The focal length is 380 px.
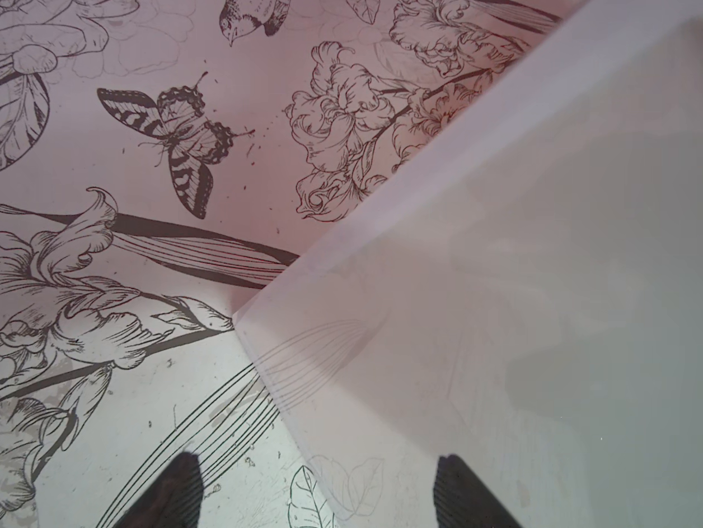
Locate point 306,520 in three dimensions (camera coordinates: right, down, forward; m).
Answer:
(-0.027, 0.136, 0.212)

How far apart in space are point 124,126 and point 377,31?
0.20 metres

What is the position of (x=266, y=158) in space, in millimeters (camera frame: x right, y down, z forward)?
(-58, -66, 248)

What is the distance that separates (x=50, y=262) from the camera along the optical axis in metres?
0.20

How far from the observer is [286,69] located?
266mm

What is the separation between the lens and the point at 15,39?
0.21m

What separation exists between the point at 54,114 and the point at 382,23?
24.0 centimetres

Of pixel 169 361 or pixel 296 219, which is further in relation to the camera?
pixel 296 219

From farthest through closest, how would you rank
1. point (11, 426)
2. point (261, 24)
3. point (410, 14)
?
point (410, 14), point (261, 24), point (11, 426)

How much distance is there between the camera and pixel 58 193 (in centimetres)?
20.3

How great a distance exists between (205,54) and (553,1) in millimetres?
328

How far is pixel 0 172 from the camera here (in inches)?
7.68

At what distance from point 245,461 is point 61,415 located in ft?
0.32

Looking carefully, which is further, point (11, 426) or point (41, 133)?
point (41, 133)

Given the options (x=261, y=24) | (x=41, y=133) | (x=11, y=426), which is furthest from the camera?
(x=261, y=24)

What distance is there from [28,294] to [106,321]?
0.04 m

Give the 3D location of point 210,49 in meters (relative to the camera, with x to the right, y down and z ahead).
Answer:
(-0.097, -0.137, 0.250)

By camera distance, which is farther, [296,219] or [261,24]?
[261,24]

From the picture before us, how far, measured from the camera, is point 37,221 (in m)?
0.20

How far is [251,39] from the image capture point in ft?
0.86

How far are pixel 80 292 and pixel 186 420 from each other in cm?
8.8

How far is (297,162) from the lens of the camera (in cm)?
25.5

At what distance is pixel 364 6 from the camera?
300 millimetres
